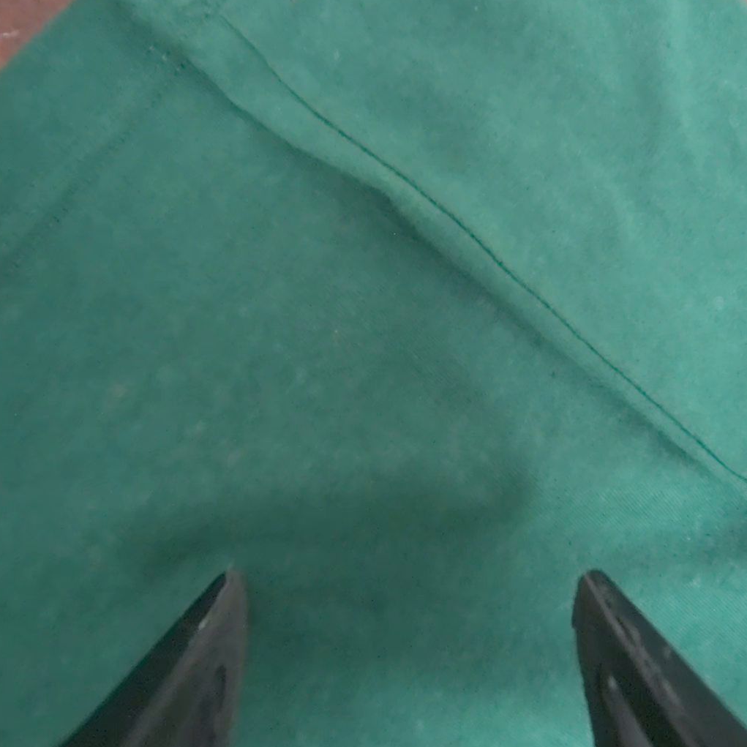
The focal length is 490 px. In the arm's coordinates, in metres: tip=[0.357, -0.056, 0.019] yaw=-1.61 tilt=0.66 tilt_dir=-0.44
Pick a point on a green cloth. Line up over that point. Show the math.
Green cloth: pixel (404, 274)
Going straight down, the gripper lands at: (389, 585)
Gap right in the picture: about 0.003 m
Gap up in the picture: about 0.062 m
Picture right, in the arm's axes = (cos(yaw), sin(yaw)) = (cos(-1.61), sin(-1.61)) = (-0.039, -0.999)
Picture up, in the arm's axes = (-sin(yaw), cos(yaw)) = (0.999, -0.039)
Move = gap right * picture right + gap up * picture up = 0.003 * (-0.039, -0.999) + 0.062 * (0.999, -0.039) = (0.062, -0.005) m
Goal = tip + move = (0.357, -0.056) + (0.062, -0.005) = (0.419, -0.061) m
Length of the move = sqrt(0.062^2 + (-0.005)^2) = 0.062 m
Lined up already (within 0.02 m)? 0.062 >= 0.02, so no
